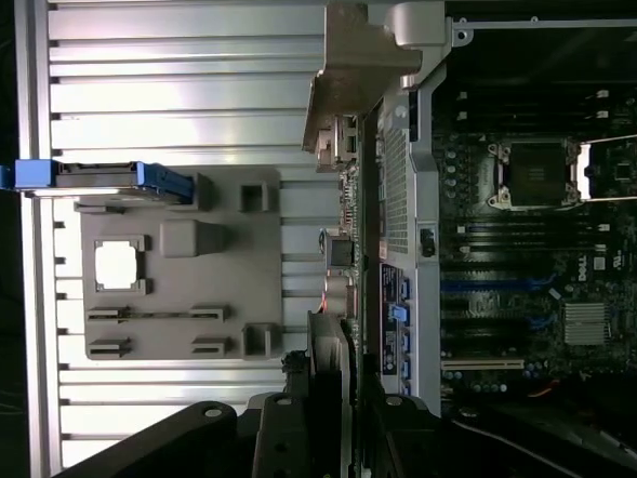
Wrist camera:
<question>From where this photo was taken, how far away is point (223, 224)? Report lengths in m. Digits only.</question>
<answer>0.462</answer>
<question>What distance separates point (632, 13) from the camera? Report lengths in m. Digits only.</question>
<answer>0.302</answer>
<question>How far off is point (53, 244) from point (296, 309)? Report lengths in m. Digits only.</question>
<answer>0.281</answer>
<question>So how far away from us is point (271, 105) in this picture? Report lengths in m. Digits only.</question>
<answer>0.466</answer>
<question>Tell me how far into the scene point (57, 235) sits, measured from the camera. Report lengths in m. Digits only.</question>
<answer>0.465</answer>
